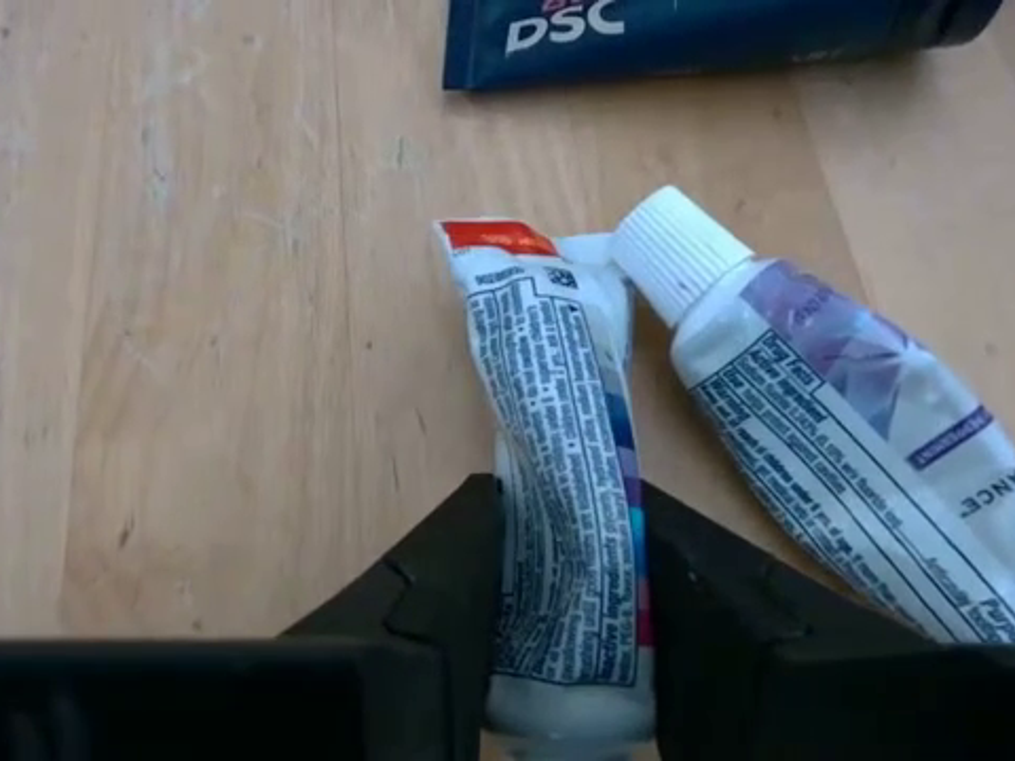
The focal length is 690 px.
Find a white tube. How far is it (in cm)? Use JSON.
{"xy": [882, 463], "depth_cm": 9.4}
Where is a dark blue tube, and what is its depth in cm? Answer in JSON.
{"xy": [525, 43], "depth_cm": 13.1}
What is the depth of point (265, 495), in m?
0.11
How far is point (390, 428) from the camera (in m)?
0.11
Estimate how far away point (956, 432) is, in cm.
9.1
